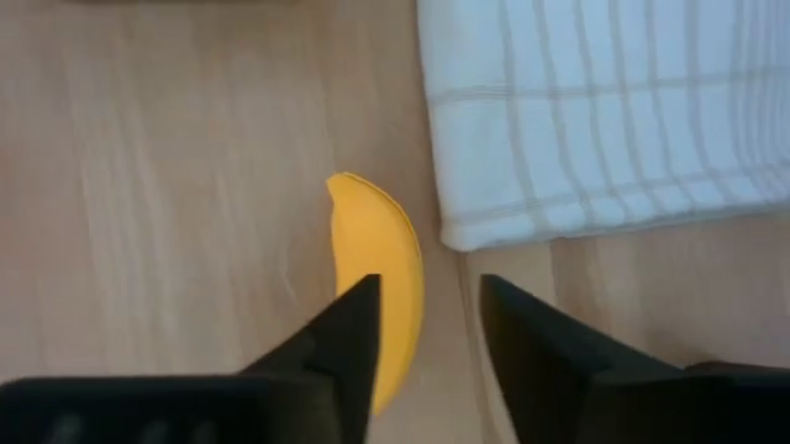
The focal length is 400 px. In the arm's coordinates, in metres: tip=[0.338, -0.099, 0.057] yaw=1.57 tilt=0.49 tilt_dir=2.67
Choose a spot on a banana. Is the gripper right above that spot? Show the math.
Banana: pixel (374, 238)
Where the gripper would land: (403, 287)
Error right in the picture ≈ -0.011 m
Error up in the picture ≈ 0.018 m
Picture right, in the arm's axes = (cos(yaw), sin(yaw)) = (cos(1.57), sin(1.57)) = (0.001, 1.000)
Picture up, in the arm's axes = (-sin(yaw), cos(yaw)) = (-1.000, 0.001)
Move = error right × picture right + error up × picture up = -0.011 × (0.001, 1.000) + 0.018 × (-1.000, 0.001) = (-0.018, -0.011) m
Target = tip + move = (0.338, -0.099) + (-0.018, -0.011) = (0.320, -0.110) m
Length of the move = √((-0.018)² + (-0.011)²) = 0.021 m
Lined up (within 0.02 m)? 0.021 ≥ 0.02, so no
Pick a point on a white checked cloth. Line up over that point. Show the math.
White checked cloth: pixel (607, 100)
Where the gripper would land: (403, 287)
Error right in the picture ≈ 0.098 m
Error up in the picture ≈ 0.082 m
Picture right, in the arm's axes = (cos(yaw), sin(yaw)) = (cos(1.57), sin(1.57)) = (0.001, 1.000)
Picture up, in the arm's axes = (-sin(yaw), cos(yaw)) = (-1.000, 0.001)
Move = error right × picture right + error up × picture up = 0.098 × (0.001, 1.000) + 0.082 × (-1.000, 0.001) = (-0.082, 0.098) m
Target = tip + move = (0.338, -0.099) + (-0.082, 0.098) = (0.256, -0.001) m
Length of the move = √((-0.082)² + 0.098²) = 0.128 m
Lined up to begin with (within 0.02 m)? 0.128 ≥ 0.02, so no
